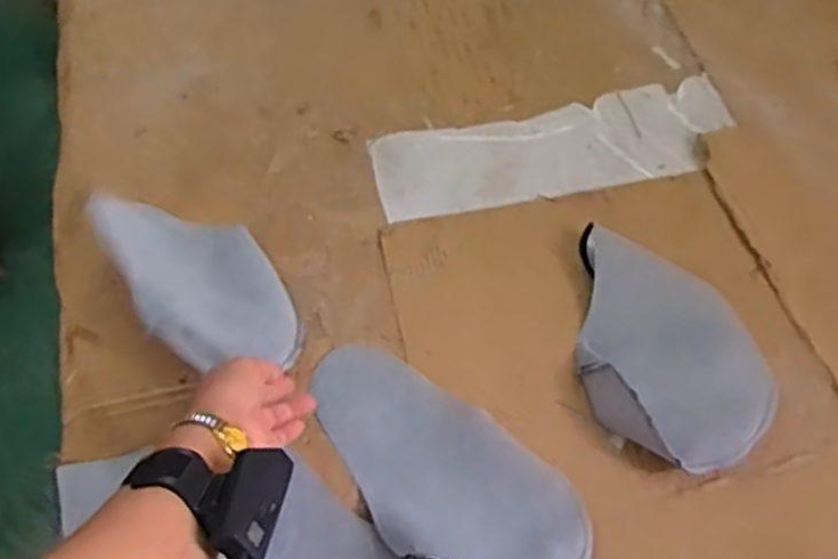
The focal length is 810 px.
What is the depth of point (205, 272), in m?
0.73
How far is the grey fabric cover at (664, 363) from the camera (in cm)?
73.2
